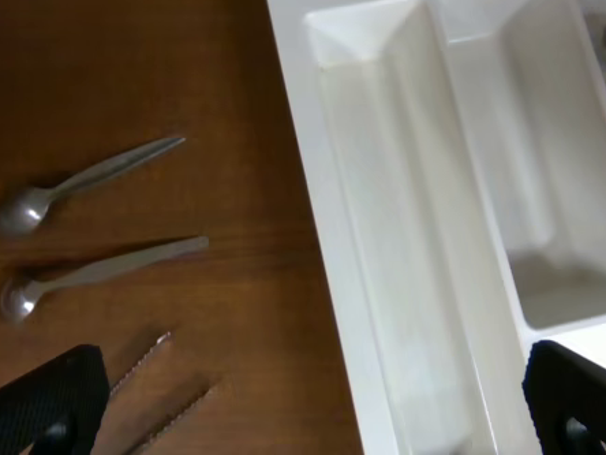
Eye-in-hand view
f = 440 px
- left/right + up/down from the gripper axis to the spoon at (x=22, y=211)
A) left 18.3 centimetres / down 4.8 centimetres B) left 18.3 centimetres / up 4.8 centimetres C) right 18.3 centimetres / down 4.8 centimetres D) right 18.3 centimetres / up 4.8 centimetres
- A
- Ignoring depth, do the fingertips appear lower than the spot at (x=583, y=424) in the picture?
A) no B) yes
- A
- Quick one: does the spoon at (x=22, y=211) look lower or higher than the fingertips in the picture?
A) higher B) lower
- A
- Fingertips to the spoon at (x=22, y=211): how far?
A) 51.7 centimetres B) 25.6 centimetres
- B
